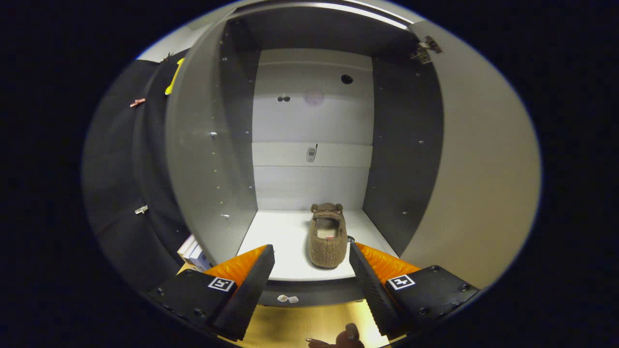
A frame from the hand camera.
From where this photo was taken, how far away is the shoe cabinet at [232, 144]? No need to be exact. 270 mm.
Determine whether the spot at pixel [225, 138] or the spot at pixel [220, 268] is closer to the camera. The spot at pixel [220, 268].
Estimate the distance from the camera to the spot at pixel [303, 117]. No need to be exact. 386 mm.
Which of the spot at pixel [229, 77] and the spot at pixel [337, 192] is at the greater distance from the camera? The spot at pixel [337, 192].
